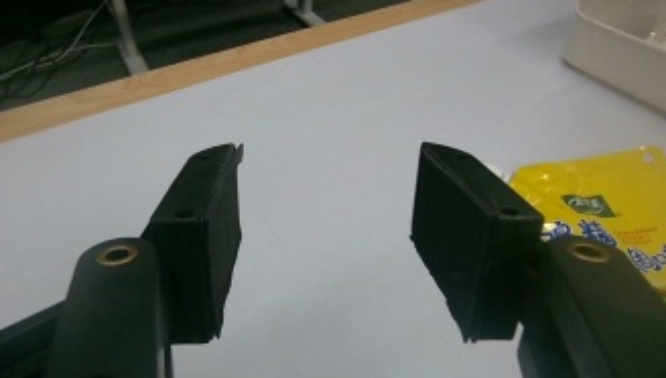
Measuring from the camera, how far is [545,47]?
478 millimetres

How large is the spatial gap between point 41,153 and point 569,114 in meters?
0.43

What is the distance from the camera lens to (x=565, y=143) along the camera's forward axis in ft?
1.20

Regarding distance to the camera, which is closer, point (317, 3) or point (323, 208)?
point (323, 208)

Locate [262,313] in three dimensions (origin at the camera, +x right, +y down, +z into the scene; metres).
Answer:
(-0.039, 0.069, 0.240)

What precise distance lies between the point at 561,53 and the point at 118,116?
43.3 cm

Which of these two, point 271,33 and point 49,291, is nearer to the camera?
point 49,291

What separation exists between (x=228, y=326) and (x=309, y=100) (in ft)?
0.72

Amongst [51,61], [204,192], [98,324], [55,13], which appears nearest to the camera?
[98,324]

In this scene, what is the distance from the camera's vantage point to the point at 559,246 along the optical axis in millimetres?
78

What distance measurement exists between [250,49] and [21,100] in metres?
1.39

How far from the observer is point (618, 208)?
307 mm

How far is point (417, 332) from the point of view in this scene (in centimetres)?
24.1

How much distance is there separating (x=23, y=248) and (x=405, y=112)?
0.982 feet

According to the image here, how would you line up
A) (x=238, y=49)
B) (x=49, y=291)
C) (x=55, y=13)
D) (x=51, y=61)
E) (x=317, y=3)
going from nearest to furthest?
(x=49, y=291) < (x=238, y=49) < (x=51, y=61) < (x=55, y=13) < (x=317, y=3)

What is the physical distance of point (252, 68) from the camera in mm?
419

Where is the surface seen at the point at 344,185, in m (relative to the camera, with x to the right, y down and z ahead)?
(0.007, -0.002, 0.315)

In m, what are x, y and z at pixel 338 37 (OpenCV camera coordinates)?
(0.005, -0.168, 0.495)

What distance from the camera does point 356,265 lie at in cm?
26.8

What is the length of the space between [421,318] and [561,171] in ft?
0.54

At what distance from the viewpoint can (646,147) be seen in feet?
1.11

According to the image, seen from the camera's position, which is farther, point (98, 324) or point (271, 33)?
point (271, 33)

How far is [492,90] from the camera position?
0.41 meters
